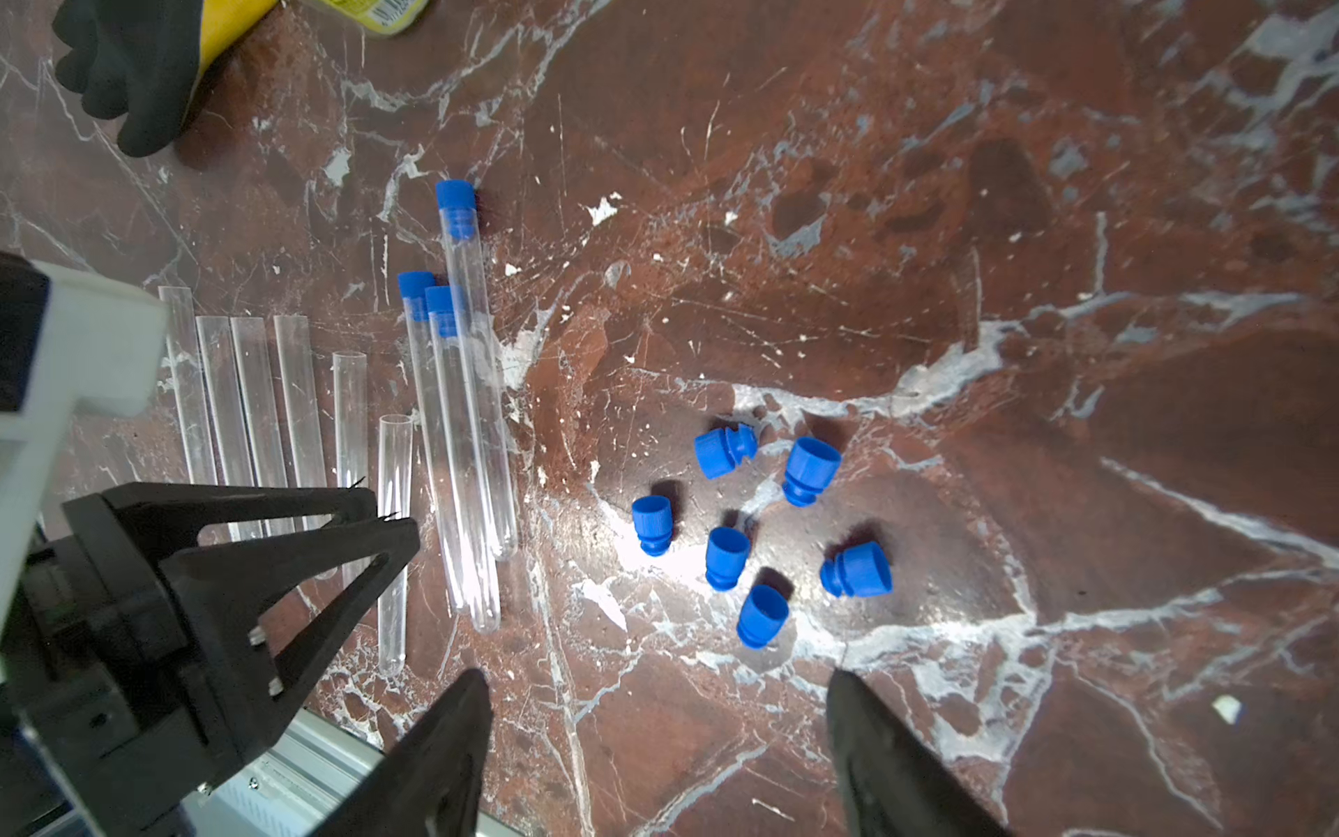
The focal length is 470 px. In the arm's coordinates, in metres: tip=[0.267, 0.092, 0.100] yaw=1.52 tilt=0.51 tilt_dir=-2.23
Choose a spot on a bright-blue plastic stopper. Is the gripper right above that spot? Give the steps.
Bright-blue plastic stopper: at (858, 573)
Where the gripper would land: (758, 520)
Offset right in the image: about 0.035 m
Offset up in the image: about -0.005 m
Image right, in the arm's axes = (cos(yaw), sin(yaw)) = (cos(1.52), sin(1.52)) = (0.051, 0.999)
Image up, in the arm's axes = (-sin(yaw), cos(yaw)) = (-0.999, 0.051)
Move = offset right * image right + offset up * image up = 0.035 * (0.051, 0.999) + (-0.005) * (-0.999, 0.051) = (0.007, 0.035) m
Target = tip + move = (0.267, 0.092) + (0.007, 0.035) = (0.274, 0.127) m
Length of the move = sqrt(0.007^2 + 0.035^2) = 0.036 m
Lined up (within 0.02 m)? 0.036 >= 0.02, so no
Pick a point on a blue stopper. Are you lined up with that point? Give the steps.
Blue stopper: at (816, 460)
Where the gripper would land: (758, 520)
Offset right in the image: about 0.021 m
Offset up in the image: about 0.028 m
Image right, in the arm's axes = (cos(yaw), sin(yaw)) = (cos(1.52), sin(1.52)) = (0.051, 0.999)
Image up, in the arm's axes = (-sin(yaw), cos(yaw)) = (-0.999, 0.051)
Move = offset right * image right + offset up * image up = 0.021 * (0.051, 0.999) + 0.028 * (-0.999, 0.051) = (-0.027, 0.022) m
Target = tip + move = (0.267, 0.092) + (-0.027, 0.022) = (0.240, 0.114) m
Length of the move = sqrt((-0.027)^2 + 0.022^2) = 0.035 m
Lined up (within 0.02 m)? 0.035 >= 0.02, so no
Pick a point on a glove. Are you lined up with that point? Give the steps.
Glove: at (146, 47)
Where the gripper would land: (758, 520)
Offset right in the image: about -0.327 m
Offset up in the image: about 0.202 m
Image right, in the arm's axes = (cos(yaw), sin(yaw)) = (cos(1.52), sin(1.52)) = (0.051, 0.999)
Image up, in the arm's axes = (-sin(yaw), cos(yaw)) = (-0.999, 0.051)
Move = offset right * image right + offset up * image up = -0.327 * (0.051, 0.999) + 0.202 * (-0.999, 0.051) = (-0.218, -0.316) m
Target = tip + move = (0.267, 0.092) + (-0.218, -0.316) = (0.049, -0.224) m
Length of the move = sqrt((-0.218)^2 + (-0.316)^2) = 0.384 m
Lined up (within 0.02 m)? 0.384 >= 0.02, so no
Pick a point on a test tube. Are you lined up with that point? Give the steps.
Test tube: at (467, 277)
Where the gripper would land: (758, 520)
Offset right in the image: about -0.131 m
Offset up in the image: about 0.087 m
Image right, in the arm's axes = (cos(yaw), sin(yaw)) = (cos(1.52), sin(1.52)) = (0.051, 0.999)
Image up, in the arm's axes = (-sin(yaw), cos(yaw)) = (-0.999, 0.051)
Move = offset right * image right + offset up * image up = -0.131 * (0.051, 0.999) + 0.087 * (-0.999, 0.051) = (-0.094, -0.126) m
Target = tip + move = (0.267, 0.092) + (-0.094, -0.126) = (0.173, -0.034) m
Length of the move = sqrt((-0.094)^2 + (-0.126)^2) = 0.157 m
Lined up (within 0.02 m)? 0.157 >= 0.02, so no
